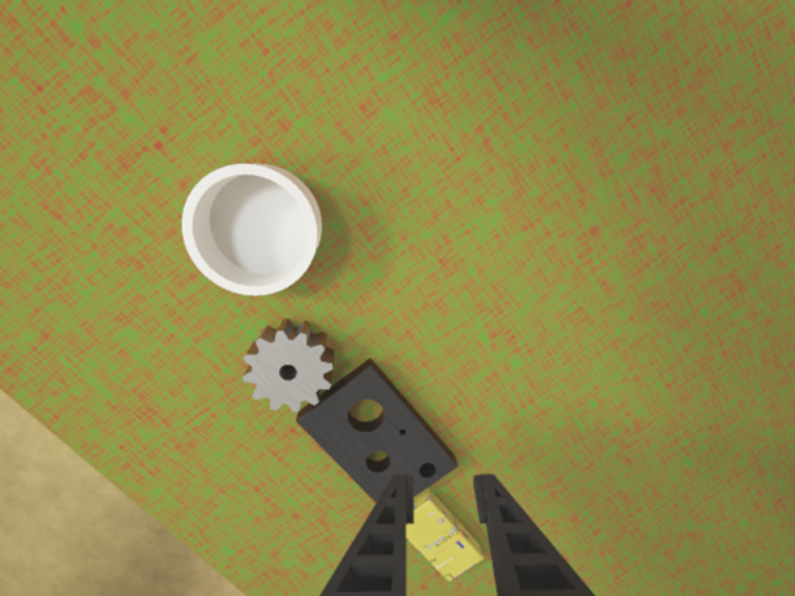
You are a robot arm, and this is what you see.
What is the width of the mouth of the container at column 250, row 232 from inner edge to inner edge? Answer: Roughly 2.2 inches
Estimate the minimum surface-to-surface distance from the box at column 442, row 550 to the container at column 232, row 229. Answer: Roughly 6.7 inches
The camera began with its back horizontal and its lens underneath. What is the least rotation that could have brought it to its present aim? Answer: Roughly 16 degrees
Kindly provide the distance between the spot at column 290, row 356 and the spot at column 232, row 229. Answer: Roughly 3.0 inches
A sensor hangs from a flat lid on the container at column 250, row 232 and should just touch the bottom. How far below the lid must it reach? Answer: Roughly 1.1 inches
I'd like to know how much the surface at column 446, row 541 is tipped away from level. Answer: Roughly 0 degrees
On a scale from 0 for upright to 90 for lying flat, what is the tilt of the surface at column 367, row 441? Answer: Roughly 90 degrees
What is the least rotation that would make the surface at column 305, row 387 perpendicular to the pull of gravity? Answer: Roughly 0 degrees
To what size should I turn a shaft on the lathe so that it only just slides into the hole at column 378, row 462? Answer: Roughly 0.6 inches
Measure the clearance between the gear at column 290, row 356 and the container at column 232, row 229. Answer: Roughly 0.9 inches
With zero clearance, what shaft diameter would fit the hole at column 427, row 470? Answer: Roughly 0.4 inches
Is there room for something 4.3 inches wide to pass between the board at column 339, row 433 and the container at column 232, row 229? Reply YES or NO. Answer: NO
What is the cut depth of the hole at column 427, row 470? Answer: Roughly 0.4 inches
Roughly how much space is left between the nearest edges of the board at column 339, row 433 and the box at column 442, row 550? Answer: Roughly 0.3 inches
